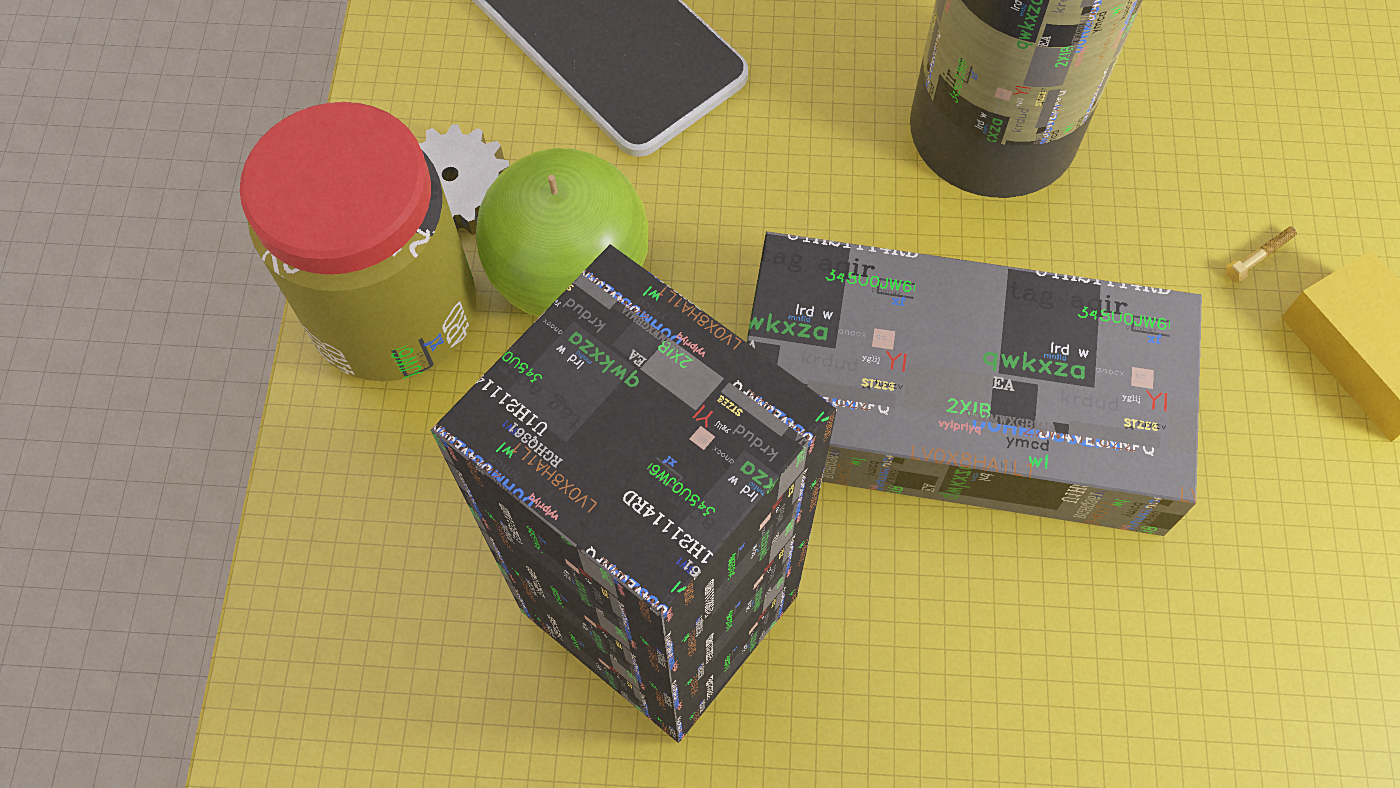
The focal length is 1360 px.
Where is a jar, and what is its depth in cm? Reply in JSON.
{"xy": [359, 239], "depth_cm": 46.8}
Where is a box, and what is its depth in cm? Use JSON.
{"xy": [642, 485], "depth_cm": 34.4}
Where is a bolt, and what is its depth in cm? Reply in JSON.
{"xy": [1258, 255], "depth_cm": 57.4}
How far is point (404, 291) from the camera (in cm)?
49.8
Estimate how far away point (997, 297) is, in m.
0.529
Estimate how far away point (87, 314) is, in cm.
132.7
